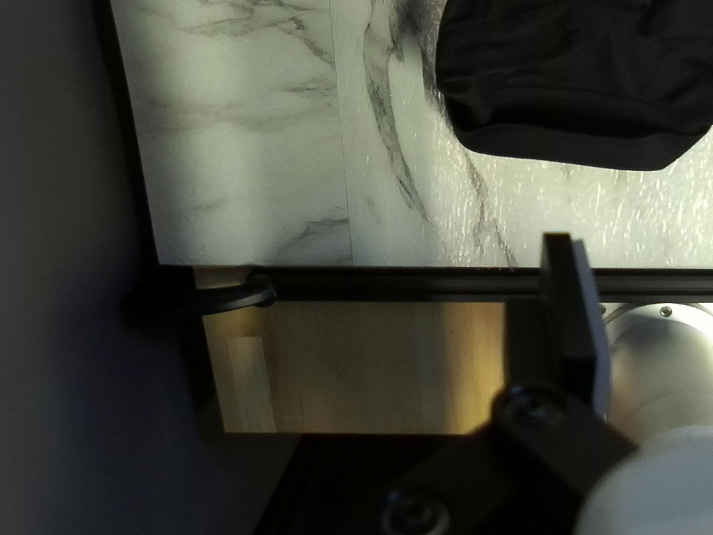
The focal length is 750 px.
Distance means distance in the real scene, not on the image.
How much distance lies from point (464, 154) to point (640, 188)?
0.133m

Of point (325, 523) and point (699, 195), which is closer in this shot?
point (699, 195)

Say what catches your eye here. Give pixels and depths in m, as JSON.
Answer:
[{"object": "t-shirt", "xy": [643, 28], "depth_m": 0.471}]

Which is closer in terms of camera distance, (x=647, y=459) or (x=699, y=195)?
(x=647, y=459)

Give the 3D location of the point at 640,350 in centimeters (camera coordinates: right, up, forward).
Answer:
(20.0, -5.9, 51.2)

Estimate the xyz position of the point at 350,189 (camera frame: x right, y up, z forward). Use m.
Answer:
(-0.003, 0.059, 0.584)

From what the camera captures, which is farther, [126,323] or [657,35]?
[126,323]

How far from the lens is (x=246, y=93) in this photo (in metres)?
0.572

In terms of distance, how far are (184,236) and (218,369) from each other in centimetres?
12.7

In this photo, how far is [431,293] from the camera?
1.941 feet

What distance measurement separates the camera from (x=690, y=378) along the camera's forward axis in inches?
18.21

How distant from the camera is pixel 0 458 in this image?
1.646 feet

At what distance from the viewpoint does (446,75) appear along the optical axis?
0.480 meters

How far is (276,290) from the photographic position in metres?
0.618

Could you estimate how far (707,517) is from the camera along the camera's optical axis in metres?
0.065

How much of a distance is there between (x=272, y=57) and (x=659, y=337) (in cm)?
34.2

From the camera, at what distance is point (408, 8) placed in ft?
1.713

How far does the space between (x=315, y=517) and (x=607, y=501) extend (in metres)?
0.907
